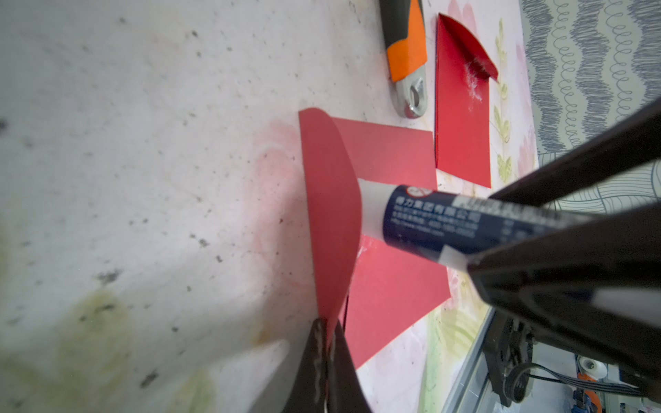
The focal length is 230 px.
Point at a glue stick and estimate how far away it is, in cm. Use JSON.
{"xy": [439, 225], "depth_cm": 7.9}
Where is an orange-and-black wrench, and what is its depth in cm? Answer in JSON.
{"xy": [402, 20], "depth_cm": 12.4}
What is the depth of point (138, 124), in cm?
6.3
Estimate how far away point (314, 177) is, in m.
0.095
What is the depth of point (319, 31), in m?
0.104
